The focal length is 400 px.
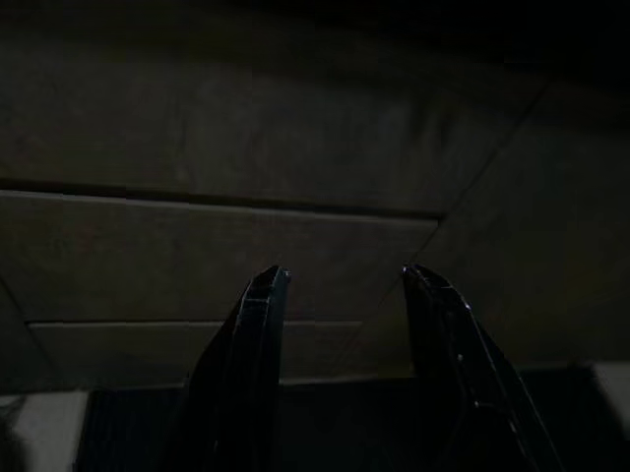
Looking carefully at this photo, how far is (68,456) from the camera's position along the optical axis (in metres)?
0.713

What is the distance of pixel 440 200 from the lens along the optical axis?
480mm

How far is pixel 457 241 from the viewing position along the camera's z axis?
1.803 ft

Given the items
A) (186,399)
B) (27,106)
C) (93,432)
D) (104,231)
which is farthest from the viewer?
(93,432)

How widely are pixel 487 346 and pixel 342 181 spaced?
37.0 centimetres

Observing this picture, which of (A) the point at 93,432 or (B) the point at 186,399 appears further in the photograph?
(A) the point at 93,432

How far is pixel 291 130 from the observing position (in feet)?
1.246

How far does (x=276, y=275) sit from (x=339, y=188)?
351mm

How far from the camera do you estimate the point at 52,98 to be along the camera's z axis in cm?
32.8

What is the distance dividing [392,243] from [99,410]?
65.7 centimetres

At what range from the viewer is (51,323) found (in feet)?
1.906

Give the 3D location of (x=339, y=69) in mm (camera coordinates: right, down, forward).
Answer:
(20, -137, 338)

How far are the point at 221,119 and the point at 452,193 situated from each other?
0.276m

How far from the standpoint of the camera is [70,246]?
1.518ft

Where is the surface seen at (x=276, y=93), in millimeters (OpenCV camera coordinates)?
(-35, -120, 349)

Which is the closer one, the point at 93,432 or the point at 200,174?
the point at 200,174

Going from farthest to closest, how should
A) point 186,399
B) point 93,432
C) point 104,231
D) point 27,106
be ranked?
point 93,432 > point 104,231 > point 27,106 > point 186,399

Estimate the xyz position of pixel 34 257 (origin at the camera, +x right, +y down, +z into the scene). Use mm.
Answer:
(-330, 31, 470)

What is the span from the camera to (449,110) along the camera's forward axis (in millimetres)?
384

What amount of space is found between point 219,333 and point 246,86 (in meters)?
0.298

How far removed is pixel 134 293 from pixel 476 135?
1.554 ft

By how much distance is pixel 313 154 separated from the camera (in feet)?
1.325

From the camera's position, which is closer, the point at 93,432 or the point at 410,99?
the point at 410,99
